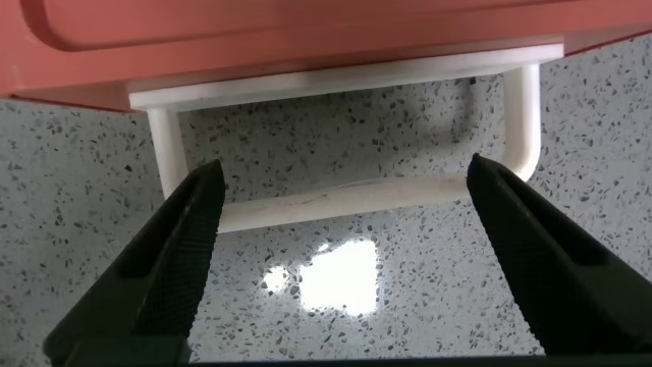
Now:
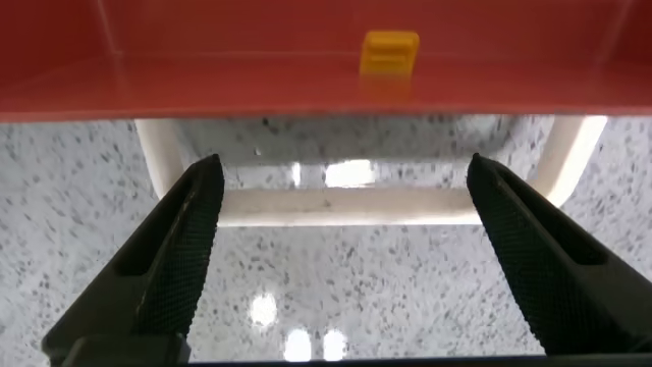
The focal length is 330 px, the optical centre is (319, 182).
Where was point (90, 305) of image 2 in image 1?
on the gripper
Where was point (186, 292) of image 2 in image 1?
on the gripper
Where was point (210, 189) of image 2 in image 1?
on the gripper
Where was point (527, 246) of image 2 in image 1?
on the gripper
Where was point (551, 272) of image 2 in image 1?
on the gripper
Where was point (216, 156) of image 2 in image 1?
on the gripper
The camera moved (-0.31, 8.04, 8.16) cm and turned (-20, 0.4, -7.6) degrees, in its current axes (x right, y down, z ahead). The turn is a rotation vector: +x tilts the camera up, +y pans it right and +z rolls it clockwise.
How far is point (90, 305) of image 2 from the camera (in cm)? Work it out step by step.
In image 1: it moves with the camera, so can't triangulate
Estimated depth ≈ 6.4 cm
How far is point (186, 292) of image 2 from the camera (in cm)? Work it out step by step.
In image 1: it moves with the camera, so can't triangulate
Estimated depth ≈ 8.3 cm
